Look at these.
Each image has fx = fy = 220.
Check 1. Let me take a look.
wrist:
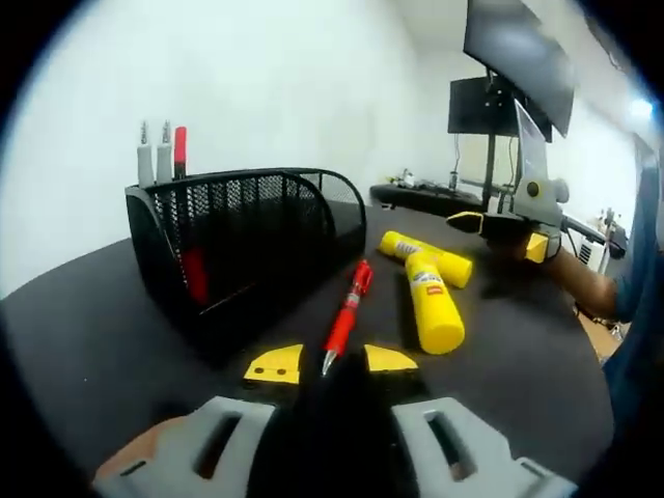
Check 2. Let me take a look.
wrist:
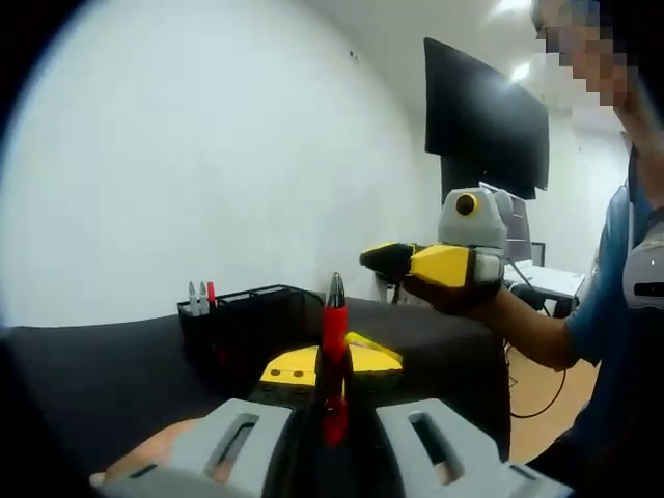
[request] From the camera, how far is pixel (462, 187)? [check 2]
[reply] Approximately 100.8 cm
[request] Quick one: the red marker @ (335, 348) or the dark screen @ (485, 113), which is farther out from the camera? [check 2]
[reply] The dark screen
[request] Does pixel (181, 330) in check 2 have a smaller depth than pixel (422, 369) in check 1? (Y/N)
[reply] N
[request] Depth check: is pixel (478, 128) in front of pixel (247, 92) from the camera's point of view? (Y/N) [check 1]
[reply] N
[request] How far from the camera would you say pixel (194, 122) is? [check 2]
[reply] Approximately 45.2 cm
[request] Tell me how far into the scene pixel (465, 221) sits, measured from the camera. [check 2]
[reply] Approximately 19.8 cm
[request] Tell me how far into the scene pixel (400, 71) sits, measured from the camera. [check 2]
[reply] Approximately 146.4 cm
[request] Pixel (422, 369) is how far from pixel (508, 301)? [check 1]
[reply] Approximately 13.9 cm
